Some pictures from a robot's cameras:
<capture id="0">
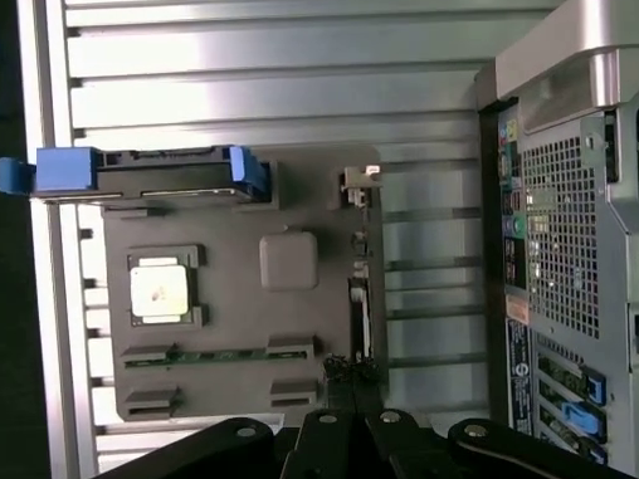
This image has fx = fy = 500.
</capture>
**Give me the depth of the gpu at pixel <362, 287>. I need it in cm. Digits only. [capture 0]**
32.5

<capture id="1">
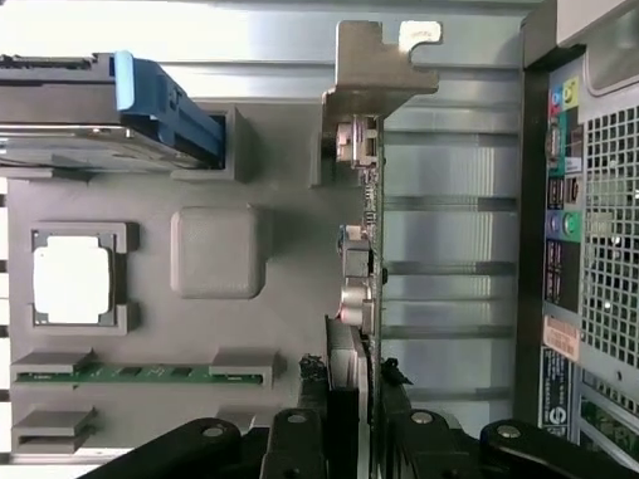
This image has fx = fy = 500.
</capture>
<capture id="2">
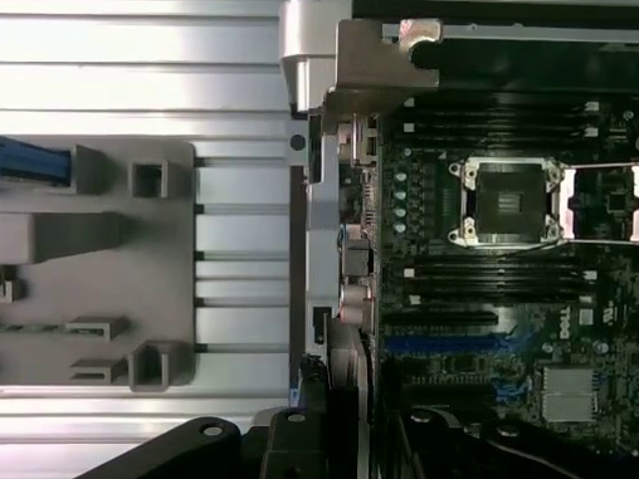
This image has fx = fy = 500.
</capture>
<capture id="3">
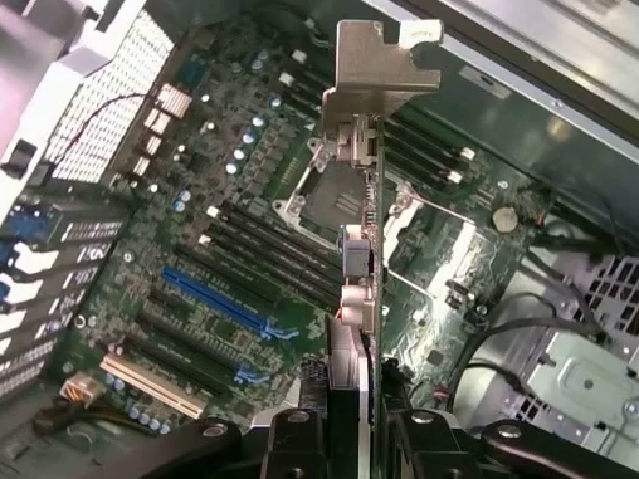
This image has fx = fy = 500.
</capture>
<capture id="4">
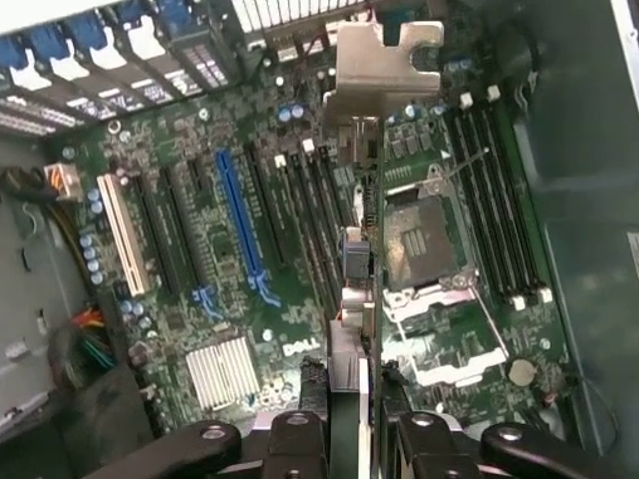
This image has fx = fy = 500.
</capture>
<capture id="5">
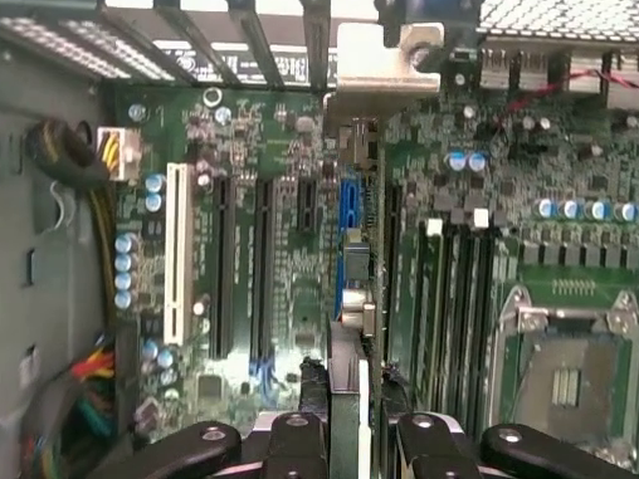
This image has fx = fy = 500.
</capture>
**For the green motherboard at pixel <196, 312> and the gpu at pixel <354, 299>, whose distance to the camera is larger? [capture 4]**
green motherboard

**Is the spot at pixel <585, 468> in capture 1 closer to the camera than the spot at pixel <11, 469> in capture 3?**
Yes

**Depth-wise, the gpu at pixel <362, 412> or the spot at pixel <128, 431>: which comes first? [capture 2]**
gpu at pixel <362, 412>

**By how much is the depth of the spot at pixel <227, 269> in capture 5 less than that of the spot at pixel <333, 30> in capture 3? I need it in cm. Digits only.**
8.1

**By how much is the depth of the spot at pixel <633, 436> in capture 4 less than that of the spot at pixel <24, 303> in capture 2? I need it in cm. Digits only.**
10.5

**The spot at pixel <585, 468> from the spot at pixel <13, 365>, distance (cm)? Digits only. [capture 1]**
28.4

